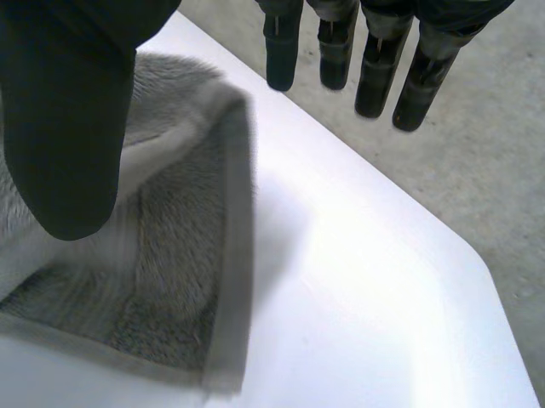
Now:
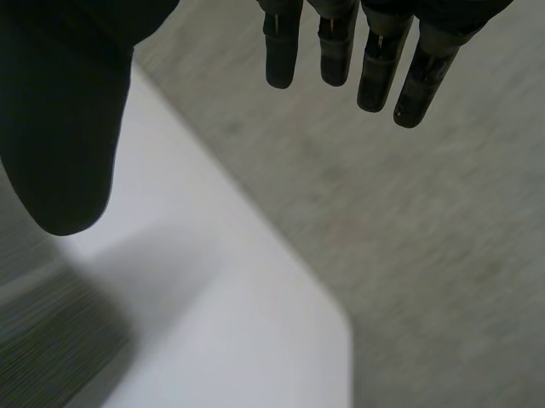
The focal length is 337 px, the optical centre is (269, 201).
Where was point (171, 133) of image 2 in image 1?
[240, 79]
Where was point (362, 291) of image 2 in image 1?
[495, 219]
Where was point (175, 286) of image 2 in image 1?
[295, 244]
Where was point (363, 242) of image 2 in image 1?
[491, 160]
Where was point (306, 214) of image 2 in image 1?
[413, 140]
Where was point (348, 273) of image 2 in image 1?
[475, 200]
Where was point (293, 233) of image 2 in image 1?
[398, 166]
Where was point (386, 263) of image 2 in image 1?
[526, 181]
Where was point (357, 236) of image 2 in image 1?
[482, 154]
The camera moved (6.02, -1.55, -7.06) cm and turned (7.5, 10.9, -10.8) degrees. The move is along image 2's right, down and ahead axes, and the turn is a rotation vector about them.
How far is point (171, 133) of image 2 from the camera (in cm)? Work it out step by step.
In image 1: (240, 79)
Lens distortion: small
With the camera's turn undone = (240, 79) rotated by (-7.5, -10.9, 10.8) degrees = (196, 115)
Parallax in x = 196 − 171 = 25 px
Pixels from centre = 196 − 269 = -73 px
Depth = (focal length × move right − pixels from centre × move ahead) / parallax = (337 × 6.02 − (-73) × (-7.06)) / 25 = (2028.74 − 515.38) / 25 = 1513.36 / 25 = 60.5 cm
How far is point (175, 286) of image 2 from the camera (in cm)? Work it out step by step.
In image 1: (295, 244)
Lens distortion: small
With the camera's turn undone = (295, 244) rotated by (-7.5, -10.9, 10.8) degrees = (218, 288)
Parallax in x = 218 − 175 = 43 px
Pixels from centre = 218 − 269 = -51 px
Depth = (focal length × move right − pixels from centre × move ahead) / parallax = (337 × 6.02 − (-51) × (-7.06)) / 43 = (2028.74 − 360.06) / 43 = 1668.68 / 43 = 38.8 cm
